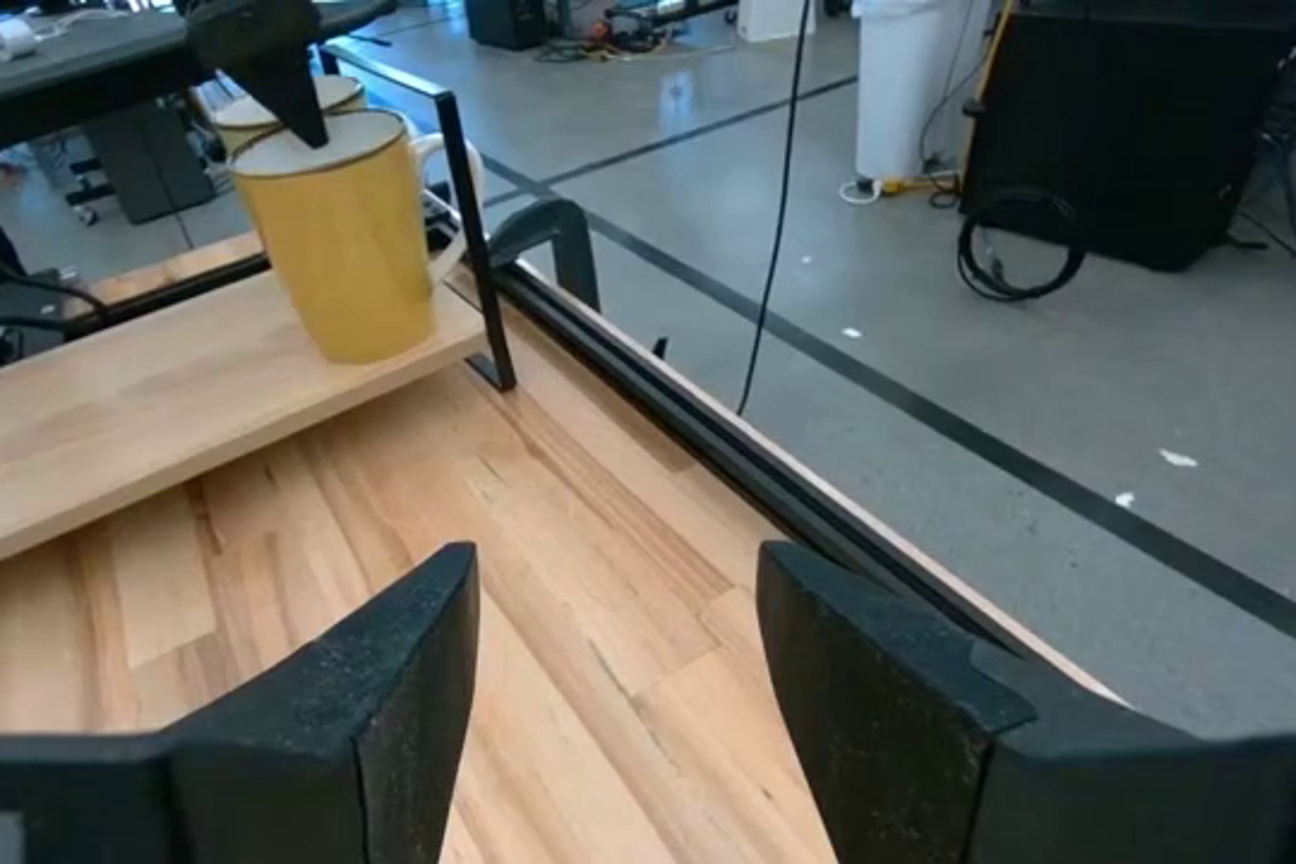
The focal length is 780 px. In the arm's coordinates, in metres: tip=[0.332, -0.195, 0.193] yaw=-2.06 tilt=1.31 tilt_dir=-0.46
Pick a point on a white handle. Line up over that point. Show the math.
White handle: at (428, 142)
Going straight down, the gripper lands: below the picture
Offset right in the picture ≈ -0.082 m
Offset up in the picture ≈ 0.353 m
Picture right, in the arm's axes = (cos(yaw), sin(yaw)) = (cos(-2.06), sin(-2.06)) = (-0.470, -0.883)
Picture up, in the arm's axes = (-sin(yaw), cos(yaw)) = (0.883, -0.470)
Move = offset right × picture right + offset up × picture up = -0.082 × (-0.470, -0.883) + 0.353 × (0.883, -0.470) = (0.350, -0.094) m
New position = tip + move = (0.332, -0.195) + (0.350, -0.094) = (0.682, -0.289) m
Length of the move = √(0.350² + (-0.094)²) = 0.362 m
Already lined up (within 0.02 m)? 0.362 ≥ 0.02, so no
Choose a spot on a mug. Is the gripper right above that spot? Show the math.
Mug: at (332, 195)
Going straight down, the gripper lands: below the picture
Offset right in the picture ≈ -0.125 m
Offset up in the picture ≈ 0.304 m
Picture right, in the arm's axes = (cos(yaw), sin(yaw)) = (cos(-2.06), sin(-2.06)) = (-0.470, -0.883)
Picture up, in the arm's axes = (-sin(yaw), cos(yaw)) = (0.883, -0.470)
Move = offset right × picture right + offset up × picture up = -0.125 × (-0.470, -0.883) + 0.304 × (0.883, -0.470) = (0.327, -0.033) m
New position = tip + move = (0.332, -0.195) + (0.327, -0.033) = (0.659, -0.228) m
Length of the move = √(0.327² + (-0.033)²) = 0.329 m
Lined up (within 0.02 m)? 0.329 ≥ 0.02, so no
